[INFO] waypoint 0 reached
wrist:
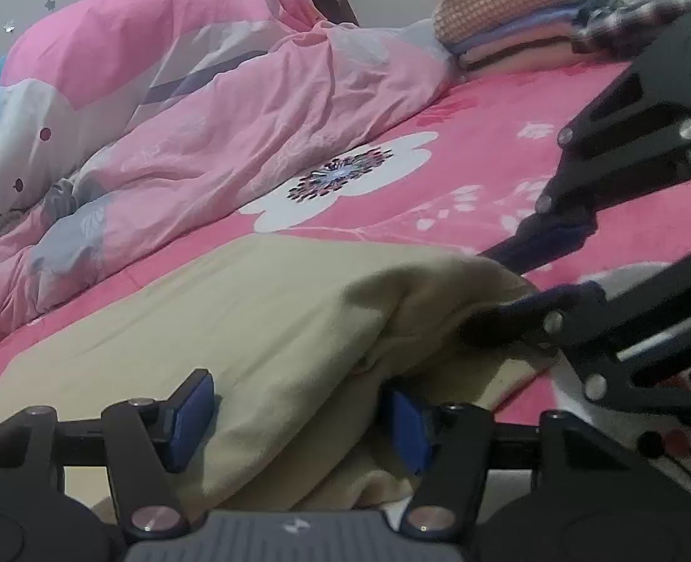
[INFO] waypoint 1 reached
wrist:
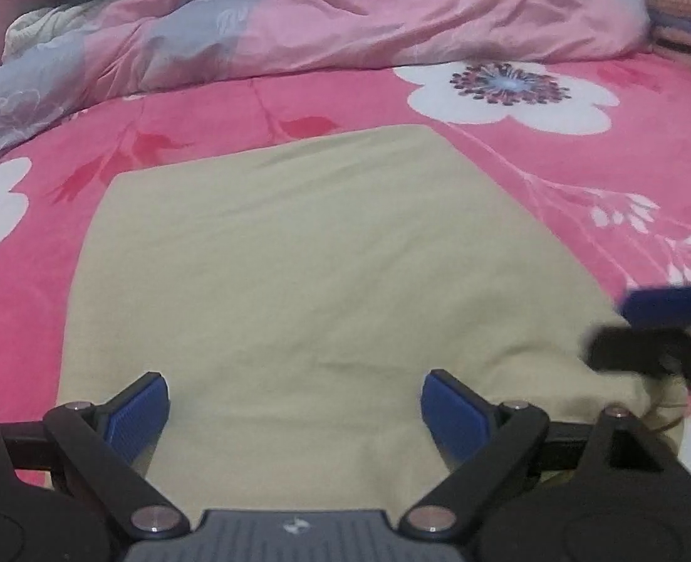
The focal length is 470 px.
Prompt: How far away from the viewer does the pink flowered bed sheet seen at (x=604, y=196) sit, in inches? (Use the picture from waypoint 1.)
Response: 11.0 in.

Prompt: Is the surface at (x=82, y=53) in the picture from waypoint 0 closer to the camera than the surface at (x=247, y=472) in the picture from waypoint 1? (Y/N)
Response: N.

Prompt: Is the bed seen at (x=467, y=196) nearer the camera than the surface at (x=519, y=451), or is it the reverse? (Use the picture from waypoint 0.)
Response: The surface at (x=519, y=451).

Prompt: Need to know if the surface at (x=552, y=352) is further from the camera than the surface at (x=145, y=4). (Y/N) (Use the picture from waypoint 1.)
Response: N.

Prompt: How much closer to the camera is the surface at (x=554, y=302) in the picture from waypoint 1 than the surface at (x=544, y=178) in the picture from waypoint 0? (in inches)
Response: 4.6 in.

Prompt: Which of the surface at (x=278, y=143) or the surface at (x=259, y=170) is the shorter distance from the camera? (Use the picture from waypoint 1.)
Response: The surface at (x=259, y=170).

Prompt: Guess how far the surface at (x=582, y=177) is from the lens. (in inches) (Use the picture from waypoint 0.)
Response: 5.5 in.

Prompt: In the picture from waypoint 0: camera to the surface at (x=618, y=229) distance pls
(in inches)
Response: 8.1 in.

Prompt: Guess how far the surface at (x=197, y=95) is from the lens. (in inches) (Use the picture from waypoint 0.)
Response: 26.7 in.

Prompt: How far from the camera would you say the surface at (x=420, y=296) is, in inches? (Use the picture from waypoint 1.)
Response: 7.0 in.

